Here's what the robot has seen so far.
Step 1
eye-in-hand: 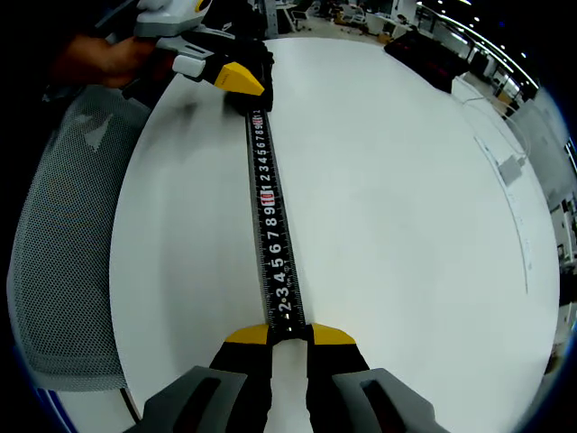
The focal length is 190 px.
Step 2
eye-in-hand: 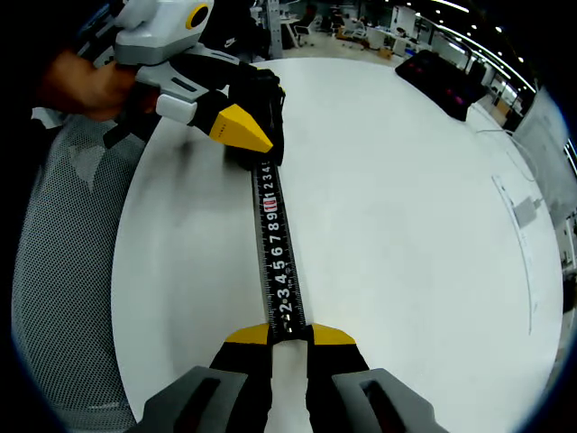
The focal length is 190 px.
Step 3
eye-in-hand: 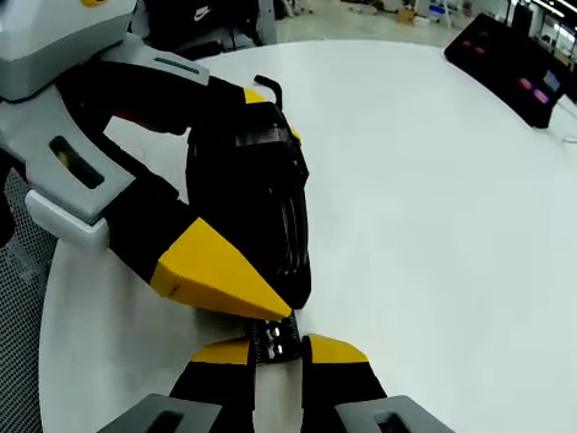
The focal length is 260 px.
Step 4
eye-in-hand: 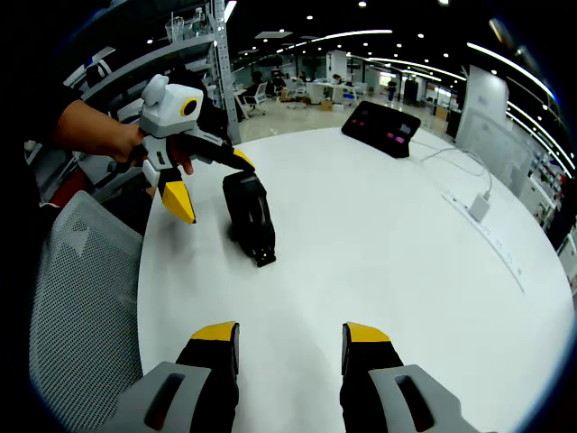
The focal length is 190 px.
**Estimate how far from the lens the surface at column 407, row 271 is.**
20 centimeters.

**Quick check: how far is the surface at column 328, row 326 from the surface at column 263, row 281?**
9 centimeters.

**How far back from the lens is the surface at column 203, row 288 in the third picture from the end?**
14 centimeters.

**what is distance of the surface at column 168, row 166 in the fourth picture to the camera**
17 centimeters.

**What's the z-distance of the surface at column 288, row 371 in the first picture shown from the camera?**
11 centimeters.

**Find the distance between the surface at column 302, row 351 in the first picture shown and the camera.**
12 centimeters.

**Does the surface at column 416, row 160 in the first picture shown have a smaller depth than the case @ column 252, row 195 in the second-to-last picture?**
No.

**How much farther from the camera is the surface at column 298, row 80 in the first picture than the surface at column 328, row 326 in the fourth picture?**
4 centimeters.

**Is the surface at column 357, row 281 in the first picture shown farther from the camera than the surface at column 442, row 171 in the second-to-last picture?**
No.

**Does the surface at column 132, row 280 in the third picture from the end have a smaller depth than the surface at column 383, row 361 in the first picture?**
No.

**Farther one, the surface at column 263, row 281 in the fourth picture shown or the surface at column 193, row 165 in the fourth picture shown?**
The surface at column 193, row 165 in the fourth picture shown.

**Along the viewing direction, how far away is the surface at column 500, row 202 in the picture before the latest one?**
17 centimeters.

